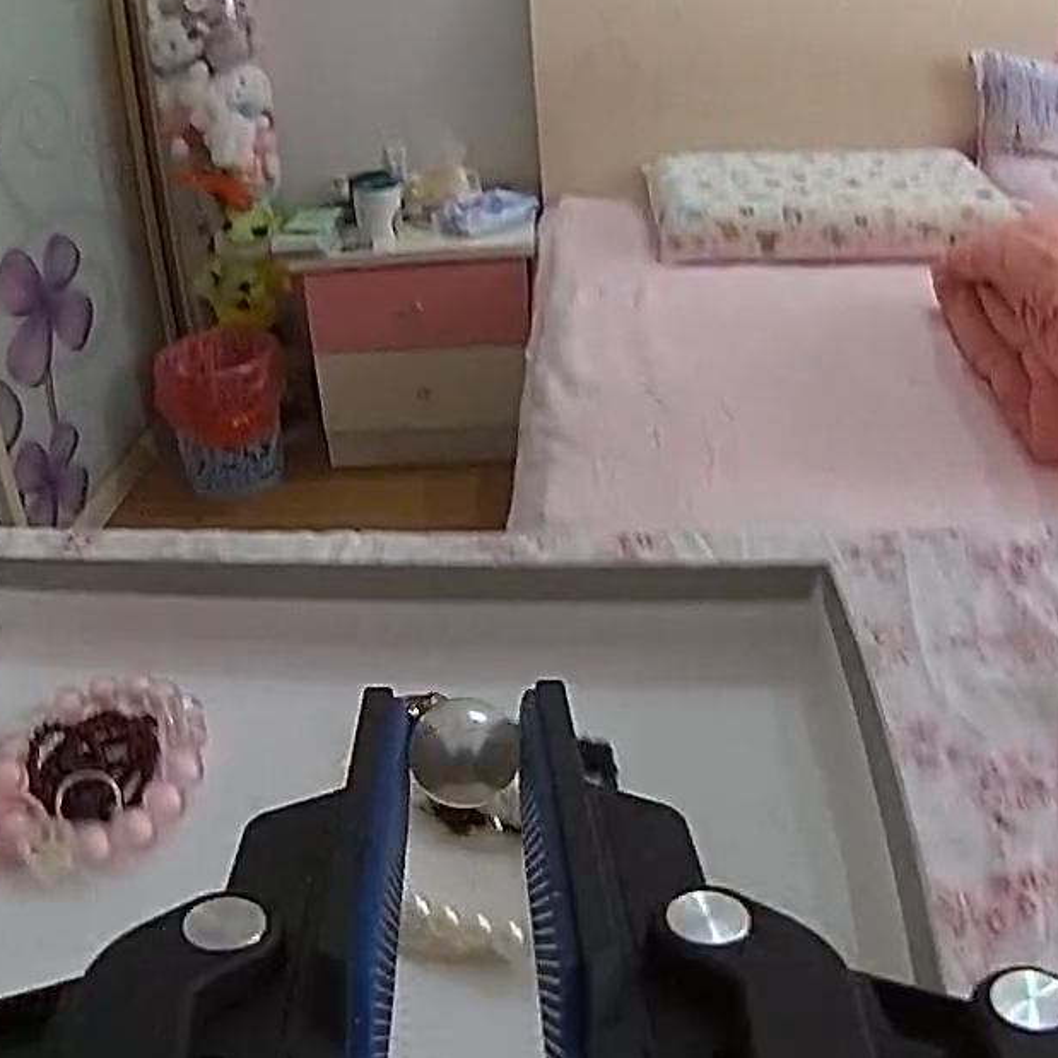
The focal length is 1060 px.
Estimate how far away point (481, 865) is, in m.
0.279
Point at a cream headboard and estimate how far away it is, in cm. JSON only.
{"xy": [670, 41], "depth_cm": 199.6}
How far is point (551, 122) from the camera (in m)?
2.085
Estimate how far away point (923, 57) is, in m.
1.929
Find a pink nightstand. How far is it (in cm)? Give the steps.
Position in the image: (414, 327)
Edge pixels: (411, 236), (428, 463)
Apparent size = √((428 − 411)² + (463 − 236)²) = 228 px
Actual size ≈ 45.9 cm
Distance = focal length × actual size / apparent size = 1060 × 45.9 / 228 = 213.4 cm
